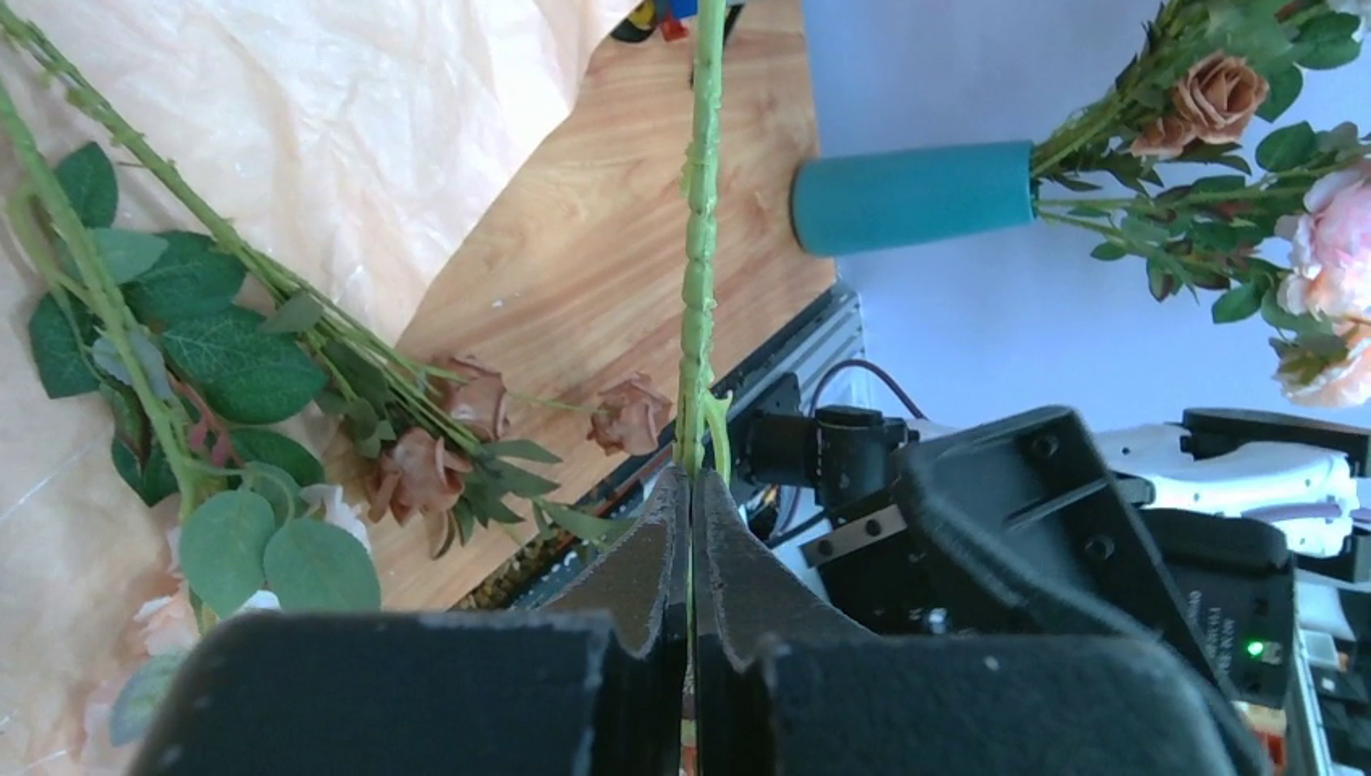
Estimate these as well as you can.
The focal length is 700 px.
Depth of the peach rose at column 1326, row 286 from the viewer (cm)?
I'd estimate 46.6 centimetres.
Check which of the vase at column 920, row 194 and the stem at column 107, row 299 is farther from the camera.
I'd go with the vase.
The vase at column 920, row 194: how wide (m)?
Something like 0.083 metres.
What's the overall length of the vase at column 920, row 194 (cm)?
Around 21.4 centimetres, longest side.
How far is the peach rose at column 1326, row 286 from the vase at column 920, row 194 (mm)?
It comes to 294 millimetres.
